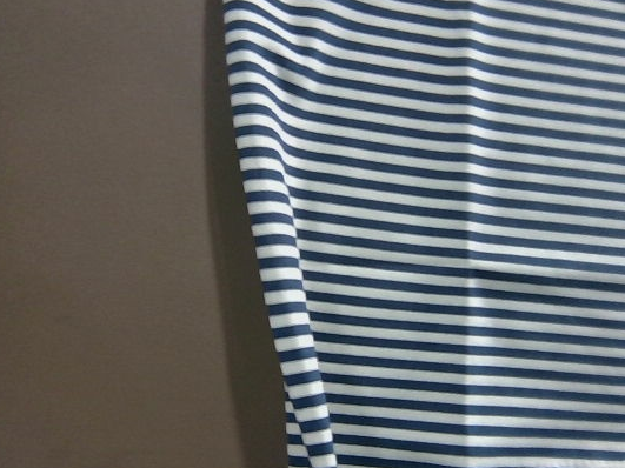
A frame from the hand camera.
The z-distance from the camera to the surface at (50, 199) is 16.2 cm.
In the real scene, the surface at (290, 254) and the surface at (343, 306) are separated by 2.7 cm, point to point.
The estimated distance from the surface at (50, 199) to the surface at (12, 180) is 1.2 cm.
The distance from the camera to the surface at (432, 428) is 17.7 cm.
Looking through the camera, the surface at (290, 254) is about 16.1 cm away.
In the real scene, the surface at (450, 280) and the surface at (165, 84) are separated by 11.1 cm, point to point.
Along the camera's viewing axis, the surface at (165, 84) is 17.0 cm out.
